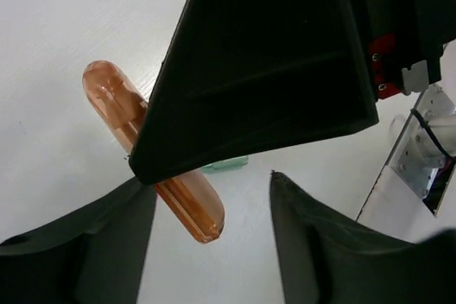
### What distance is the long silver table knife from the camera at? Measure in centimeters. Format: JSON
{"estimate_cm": null}

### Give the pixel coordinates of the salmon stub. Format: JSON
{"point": [193, 204]}

